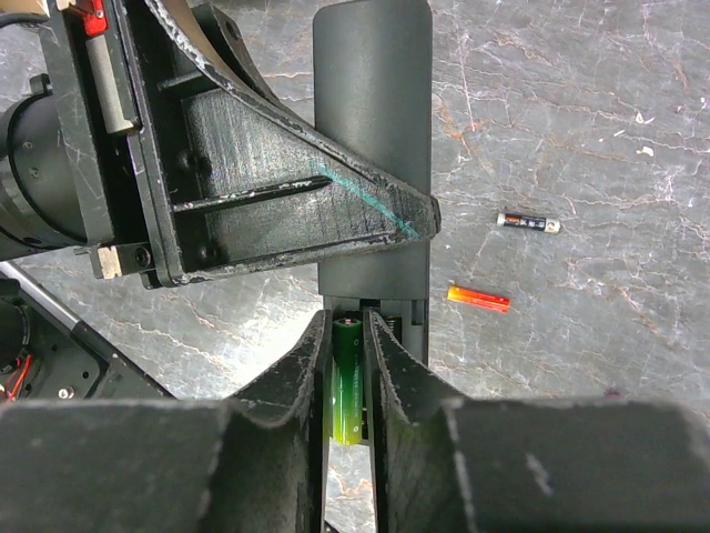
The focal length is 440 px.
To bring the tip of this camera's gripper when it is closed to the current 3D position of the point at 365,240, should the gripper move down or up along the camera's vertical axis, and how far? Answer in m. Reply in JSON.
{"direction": "up", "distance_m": 0.026}

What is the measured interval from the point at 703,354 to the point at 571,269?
9.8 cm

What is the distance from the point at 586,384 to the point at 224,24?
0.984ft

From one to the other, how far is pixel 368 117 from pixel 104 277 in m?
0.092

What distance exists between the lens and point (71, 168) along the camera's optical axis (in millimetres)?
131

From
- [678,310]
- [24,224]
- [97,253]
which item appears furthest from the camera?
[678,310]

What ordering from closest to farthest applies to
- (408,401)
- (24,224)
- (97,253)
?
1. (408,401)
2. (97,253)
3. (24,224)

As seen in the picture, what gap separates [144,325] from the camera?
36.3 cm

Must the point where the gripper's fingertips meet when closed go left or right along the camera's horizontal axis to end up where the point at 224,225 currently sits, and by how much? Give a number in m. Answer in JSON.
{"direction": "left", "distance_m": 0.041}

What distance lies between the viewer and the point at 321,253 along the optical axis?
135 millimetres

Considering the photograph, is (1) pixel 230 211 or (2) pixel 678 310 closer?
(1) pixel 230 211

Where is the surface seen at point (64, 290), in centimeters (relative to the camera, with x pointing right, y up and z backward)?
(-25.7, -2.1, -38.3)

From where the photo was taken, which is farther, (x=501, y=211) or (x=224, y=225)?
(x=501, y=211)

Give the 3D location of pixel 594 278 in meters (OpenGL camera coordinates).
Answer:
(0.169, -0.008, -0.302)

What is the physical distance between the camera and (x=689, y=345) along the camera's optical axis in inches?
11.22

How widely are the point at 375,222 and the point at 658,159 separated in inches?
10.92

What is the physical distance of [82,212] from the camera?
132mm

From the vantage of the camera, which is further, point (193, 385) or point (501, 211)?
point (193, 385)

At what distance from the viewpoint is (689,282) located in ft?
0.951

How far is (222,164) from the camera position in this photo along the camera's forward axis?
14.2cm

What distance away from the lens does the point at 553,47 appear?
12.93 inches

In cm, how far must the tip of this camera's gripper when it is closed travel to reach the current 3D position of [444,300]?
18.4

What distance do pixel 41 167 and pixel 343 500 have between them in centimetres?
28.2

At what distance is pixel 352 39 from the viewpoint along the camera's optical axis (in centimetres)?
13.0

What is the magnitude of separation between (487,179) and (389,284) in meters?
0.216

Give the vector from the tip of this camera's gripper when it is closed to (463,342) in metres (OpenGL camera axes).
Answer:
(0.082, -0.036, -0.163)

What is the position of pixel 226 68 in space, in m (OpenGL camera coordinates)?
(-0.041, 0.064, -0.138)
